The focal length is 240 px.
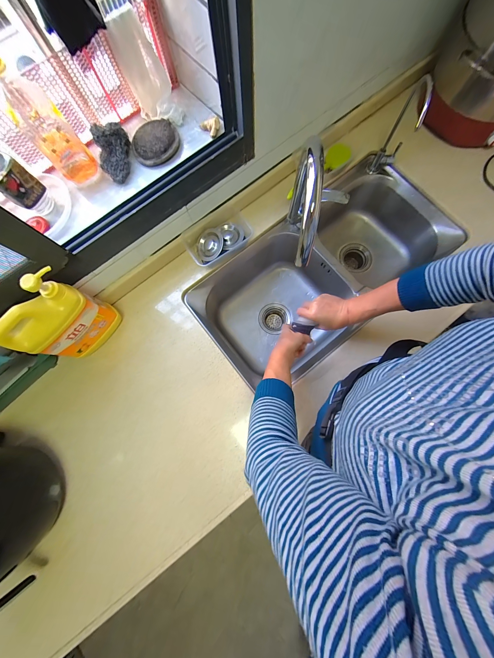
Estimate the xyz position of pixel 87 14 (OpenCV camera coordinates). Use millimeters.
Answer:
(-273, -539, 410)

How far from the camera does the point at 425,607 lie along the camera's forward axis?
101mm

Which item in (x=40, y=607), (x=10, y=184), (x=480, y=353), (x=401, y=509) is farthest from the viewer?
(x=40, y=607)

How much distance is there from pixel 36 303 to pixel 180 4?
0.612m

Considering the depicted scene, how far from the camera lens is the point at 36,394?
0.626 m

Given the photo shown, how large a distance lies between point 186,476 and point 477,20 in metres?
1.213

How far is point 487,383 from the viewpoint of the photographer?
185 millimetres

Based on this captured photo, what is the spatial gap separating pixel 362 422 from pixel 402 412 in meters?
0.035

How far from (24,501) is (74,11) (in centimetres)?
91.4

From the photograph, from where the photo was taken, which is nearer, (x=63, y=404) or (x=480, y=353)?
(x=480, y=353)

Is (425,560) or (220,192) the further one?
(220,192)

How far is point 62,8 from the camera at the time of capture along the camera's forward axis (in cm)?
39.6

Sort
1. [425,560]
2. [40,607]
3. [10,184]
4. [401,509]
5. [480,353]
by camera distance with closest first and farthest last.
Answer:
1. [425,560]
2. [401,509]
3. [480,353]
4. [10,184]
5. [40,607]

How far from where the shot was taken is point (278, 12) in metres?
0.506

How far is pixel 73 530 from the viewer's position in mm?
573

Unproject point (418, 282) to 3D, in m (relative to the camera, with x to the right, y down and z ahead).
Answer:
(0.297, -0.081, 0.414)

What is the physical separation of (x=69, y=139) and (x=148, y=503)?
32.01 inches

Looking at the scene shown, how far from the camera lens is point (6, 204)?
53.2 cm

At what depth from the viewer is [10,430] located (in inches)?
23.93

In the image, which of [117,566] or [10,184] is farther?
[117,566]

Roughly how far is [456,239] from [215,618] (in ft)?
7.098

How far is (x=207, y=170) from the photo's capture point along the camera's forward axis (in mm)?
520

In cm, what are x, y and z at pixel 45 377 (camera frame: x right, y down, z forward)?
(-53.3, 12.7, 63.2)
